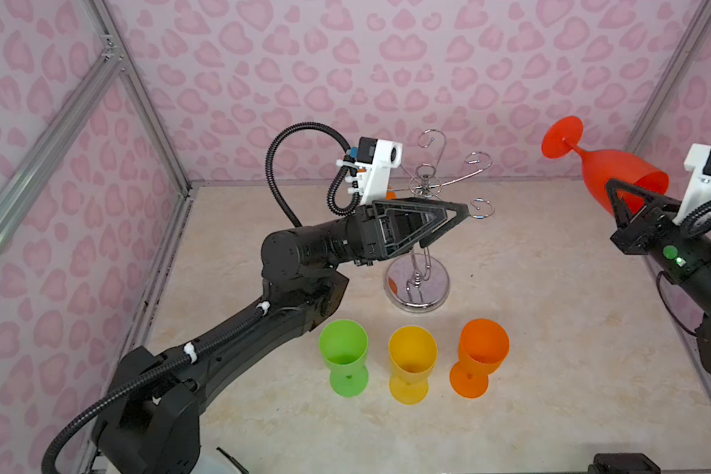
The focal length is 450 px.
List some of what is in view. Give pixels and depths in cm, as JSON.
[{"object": "yellow wine glass", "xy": [413, 351], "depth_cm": 81.3}]
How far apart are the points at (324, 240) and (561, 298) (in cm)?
67.8
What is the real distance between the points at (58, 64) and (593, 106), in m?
1.123
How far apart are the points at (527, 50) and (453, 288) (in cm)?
54.4
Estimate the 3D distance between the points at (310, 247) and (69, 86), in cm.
64.8
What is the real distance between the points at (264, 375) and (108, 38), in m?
0.739
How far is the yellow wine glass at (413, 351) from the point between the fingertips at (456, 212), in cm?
38.7
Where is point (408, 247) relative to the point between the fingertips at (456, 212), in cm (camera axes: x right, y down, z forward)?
-5.6, 3.7, -2.4
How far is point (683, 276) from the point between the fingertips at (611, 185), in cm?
14.9
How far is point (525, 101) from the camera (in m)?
1.085
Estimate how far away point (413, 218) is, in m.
0.581
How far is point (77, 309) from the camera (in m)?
0.859
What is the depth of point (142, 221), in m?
1.088
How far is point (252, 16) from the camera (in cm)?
92.2
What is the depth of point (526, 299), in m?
1.004
